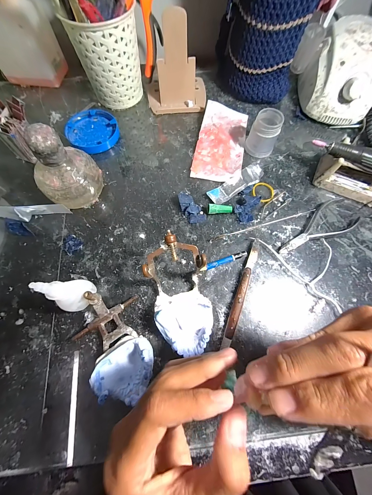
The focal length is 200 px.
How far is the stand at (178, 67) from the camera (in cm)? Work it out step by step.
Opposite edges: (167, 7), (184, 113)
Actual size ≈ 16.9 cm
Size in pixels = √((184 - 167)² + (113 - 7)²) = 107 px
Depth = focal length · actual size / size in pixels = 200 · 16.9 / 107 = 31.6 cm
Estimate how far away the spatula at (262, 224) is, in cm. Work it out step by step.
Opposite edges: (211, 240), (314, 211)
Actual size ≈ 14.5 cm
Size in pixels = √((314 - 211)² + (240 - 211)²) = 107 px
Depth = focal length · actual size / size in pixels = 200 · 14.5 / 107 = 27.1 cm
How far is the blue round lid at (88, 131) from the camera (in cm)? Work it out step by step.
Opposite edges: (64, 132), (119, 132)
Actual size ≈ 8.9 cm
Size in pixels = 119 - 64 = 55 px
Depth = focal length · actual size / size in pixels = 200 · 8.9 / 55 = 32.4 cm
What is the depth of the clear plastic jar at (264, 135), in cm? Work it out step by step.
Opposite edges: (275, 108), (254, 157)
Actual size ≈ 7.9 cm
Size in pixels = √((275 - 254)² + (157 - 108)²) = 53 px
Depth = focal length · actual size / size in pixels = 200 · 7.9 / 53 = 29.8 cm
